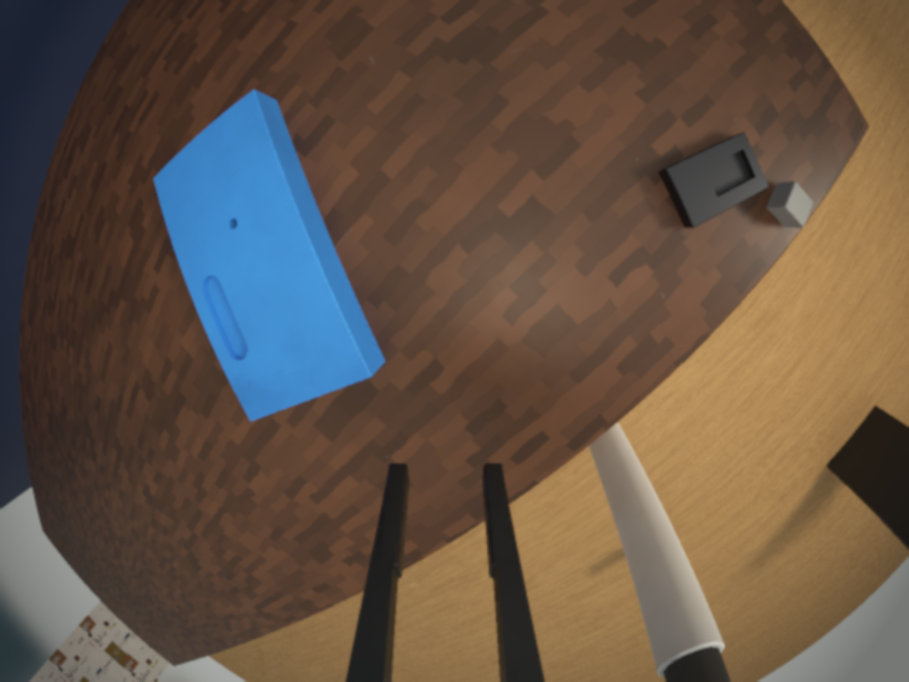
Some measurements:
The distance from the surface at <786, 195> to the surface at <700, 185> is 6.4 centimetres.
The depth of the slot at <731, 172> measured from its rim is 0.5 centimetres.
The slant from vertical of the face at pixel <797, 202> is 89°.
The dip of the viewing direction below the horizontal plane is 73°.
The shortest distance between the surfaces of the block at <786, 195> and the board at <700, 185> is 1.1 centimetres.
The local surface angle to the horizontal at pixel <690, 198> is 1°.
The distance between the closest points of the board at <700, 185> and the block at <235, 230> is 19.2 centimetres.
